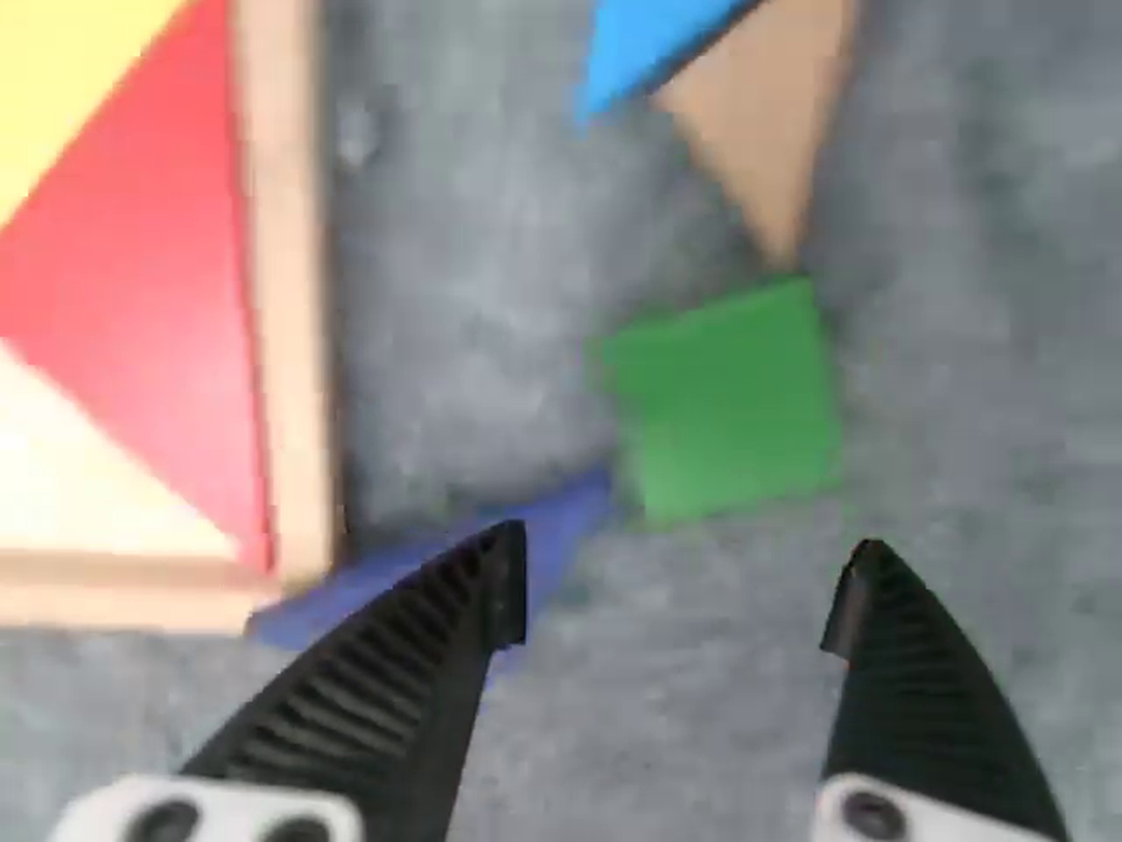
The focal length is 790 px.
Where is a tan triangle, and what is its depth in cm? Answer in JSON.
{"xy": [763, 132], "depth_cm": 12.1}
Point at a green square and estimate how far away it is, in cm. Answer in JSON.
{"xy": [717, 402], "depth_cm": 13.5}
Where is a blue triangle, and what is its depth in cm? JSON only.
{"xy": [660, 46], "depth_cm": 11.7}
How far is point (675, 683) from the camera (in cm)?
16.8
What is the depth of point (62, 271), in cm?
13.0
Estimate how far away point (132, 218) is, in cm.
12.6
